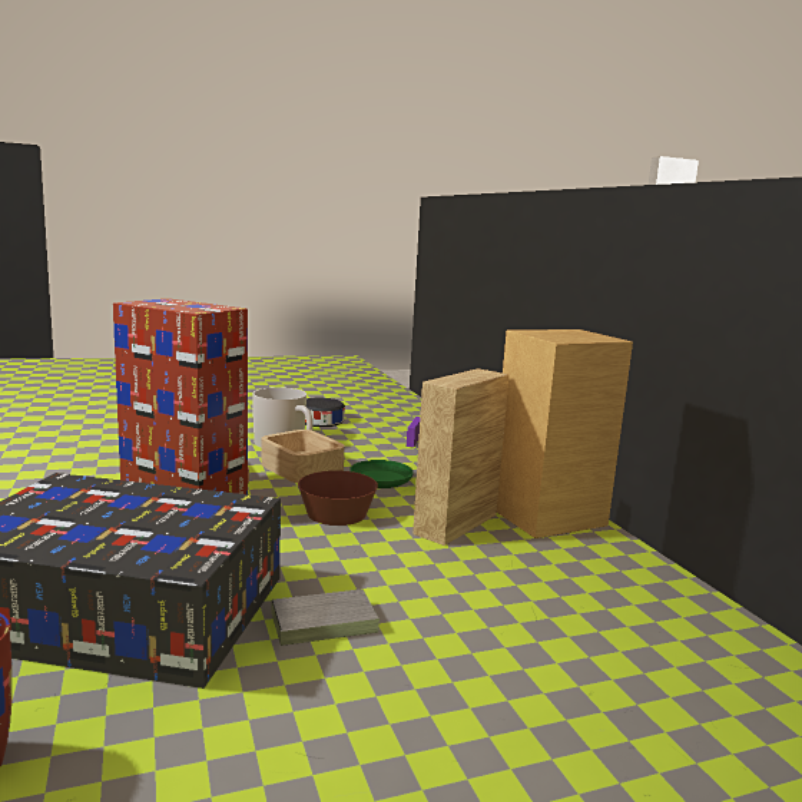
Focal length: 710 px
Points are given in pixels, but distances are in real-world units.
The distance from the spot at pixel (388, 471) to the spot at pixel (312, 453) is 123 millimeters.
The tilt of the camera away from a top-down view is 76 deg.
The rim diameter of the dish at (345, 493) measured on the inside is 96 millimeters.
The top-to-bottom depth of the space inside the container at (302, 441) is 32 millimeters.
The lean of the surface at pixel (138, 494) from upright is 90 deg.
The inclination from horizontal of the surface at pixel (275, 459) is 90 deg.
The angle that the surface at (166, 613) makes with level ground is 90 deg.
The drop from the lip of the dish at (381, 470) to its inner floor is 13 millimeters.
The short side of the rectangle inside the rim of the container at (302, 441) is 73 millimeters.
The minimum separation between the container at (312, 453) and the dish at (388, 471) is 14 millimeters.
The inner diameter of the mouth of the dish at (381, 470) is 85 millimeters.
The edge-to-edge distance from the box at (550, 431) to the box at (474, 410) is 7 millimeters.
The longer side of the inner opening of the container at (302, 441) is 93 millimeters.
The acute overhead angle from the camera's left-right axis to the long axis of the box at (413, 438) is 78 deg.
